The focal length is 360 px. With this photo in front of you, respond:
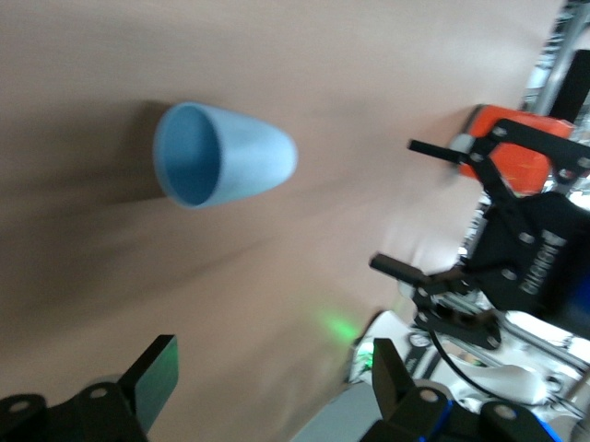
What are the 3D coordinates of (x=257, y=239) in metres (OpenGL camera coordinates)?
(-0.047, -0.017, -0.416)

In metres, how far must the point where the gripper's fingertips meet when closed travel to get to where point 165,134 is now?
0.176

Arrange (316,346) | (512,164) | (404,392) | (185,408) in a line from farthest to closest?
1. (512,164)
2. (316,346)
3. (185,408)
4. (404,392)

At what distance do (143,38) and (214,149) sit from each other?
8.8 cm

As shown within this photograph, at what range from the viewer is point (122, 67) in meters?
0.237

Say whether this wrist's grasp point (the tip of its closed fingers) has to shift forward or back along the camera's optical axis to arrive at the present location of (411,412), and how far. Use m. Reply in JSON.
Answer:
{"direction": "back", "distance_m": 0.063}

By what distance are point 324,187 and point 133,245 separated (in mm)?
259

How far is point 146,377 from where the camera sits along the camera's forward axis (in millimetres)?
123

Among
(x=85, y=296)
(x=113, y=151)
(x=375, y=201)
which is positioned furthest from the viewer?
(x=375, y=201)

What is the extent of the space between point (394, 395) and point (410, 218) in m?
0.708

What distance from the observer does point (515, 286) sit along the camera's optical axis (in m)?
0.263

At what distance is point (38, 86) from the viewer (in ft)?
0.680

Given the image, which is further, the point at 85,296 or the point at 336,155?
the point at 336,155

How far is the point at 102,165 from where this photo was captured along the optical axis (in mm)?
251

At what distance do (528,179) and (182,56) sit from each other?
30.01 inches

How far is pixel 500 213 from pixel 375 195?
13.60 inches

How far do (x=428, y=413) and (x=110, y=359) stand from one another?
12.19 inches

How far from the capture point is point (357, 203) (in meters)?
0.568

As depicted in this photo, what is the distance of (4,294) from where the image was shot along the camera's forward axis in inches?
9.22

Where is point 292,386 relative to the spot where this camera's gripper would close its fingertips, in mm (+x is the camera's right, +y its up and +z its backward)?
(1, -232, -485)

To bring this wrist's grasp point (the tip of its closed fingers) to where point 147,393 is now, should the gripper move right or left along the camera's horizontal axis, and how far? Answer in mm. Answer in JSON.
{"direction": "left", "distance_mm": 42}

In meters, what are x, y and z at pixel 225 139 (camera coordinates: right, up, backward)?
(-0.047, 0.056, -0.232)

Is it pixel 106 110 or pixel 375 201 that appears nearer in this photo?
pixel 106 110

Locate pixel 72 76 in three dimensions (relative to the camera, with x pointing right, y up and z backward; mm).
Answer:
(-139, 91, -218)

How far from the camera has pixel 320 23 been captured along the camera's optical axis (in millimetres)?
359

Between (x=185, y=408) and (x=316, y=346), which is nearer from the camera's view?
(x=185, y=408)

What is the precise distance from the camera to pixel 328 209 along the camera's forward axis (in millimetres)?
508
